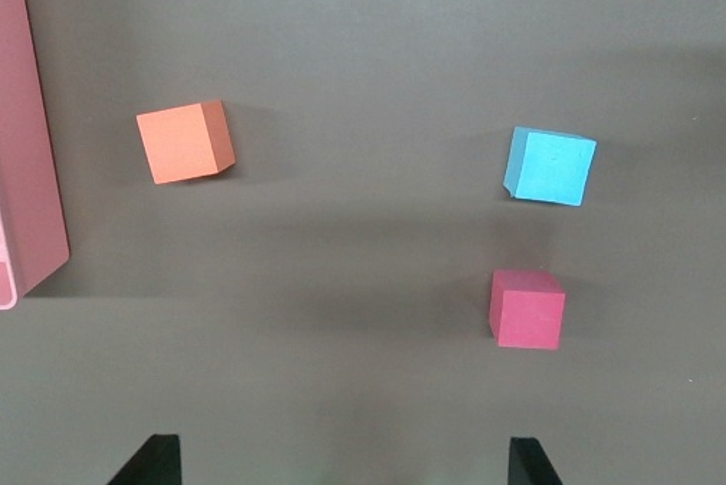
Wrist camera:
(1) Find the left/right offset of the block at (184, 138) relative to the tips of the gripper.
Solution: 16.4 cm to the left.
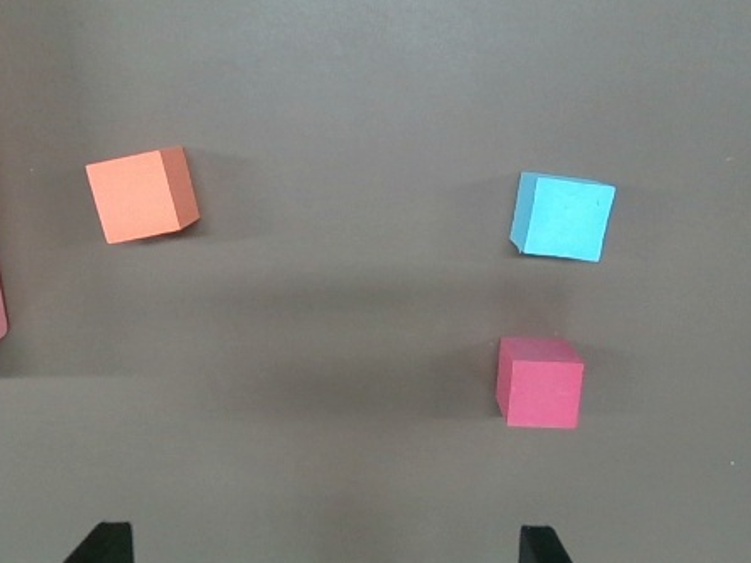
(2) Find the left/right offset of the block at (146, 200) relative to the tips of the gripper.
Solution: 16.2 cm to the left.
